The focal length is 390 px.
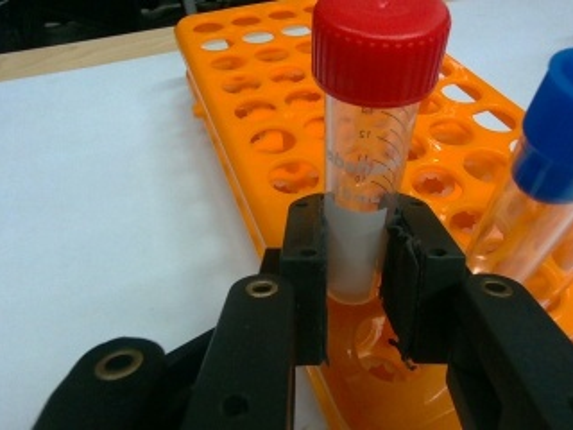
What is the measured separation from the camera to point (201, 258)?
6.92 inches

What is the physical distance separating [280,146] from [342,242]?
85 mm

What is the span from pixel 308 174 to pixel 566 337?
0.098 meters

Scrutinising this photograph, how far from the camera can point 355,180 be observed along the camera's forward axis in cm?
6.4

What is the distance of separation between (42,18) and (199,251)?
6.424ft

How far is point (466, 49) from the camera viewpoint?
29.7 cm

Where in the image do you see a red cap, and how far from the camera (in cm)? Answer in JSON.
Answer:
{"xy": [380, 58], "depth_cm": 4.6}

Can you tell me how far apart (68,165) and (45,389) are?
0.124 meters

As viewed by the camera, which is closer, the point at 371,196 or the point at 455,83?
the point at 371,196

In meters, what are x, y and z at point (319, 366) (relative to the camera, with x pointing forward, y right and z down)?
(0.086, 0.007, 0.033)

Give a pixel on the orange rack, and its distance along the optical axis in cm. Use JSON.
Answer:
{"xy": [298, 144], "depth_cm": 15.1}

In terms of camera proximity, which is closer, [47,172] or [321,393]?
[321,393]

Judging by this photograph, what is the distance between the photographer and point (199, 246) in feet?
0.592

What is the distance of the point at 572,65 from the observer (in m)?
0.046

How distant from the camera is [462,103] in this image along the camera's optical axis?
16.4cm

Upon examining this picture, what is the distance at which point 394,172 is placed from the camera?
0.211 feet

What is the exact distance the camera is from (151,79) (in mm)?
281

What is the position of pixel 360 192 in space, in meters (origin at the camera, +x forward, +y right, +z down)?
(0.067, 0.013, -0.004)

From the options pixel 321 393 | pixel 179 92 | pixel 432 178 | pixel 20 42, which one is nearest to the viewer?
pixel 321 393
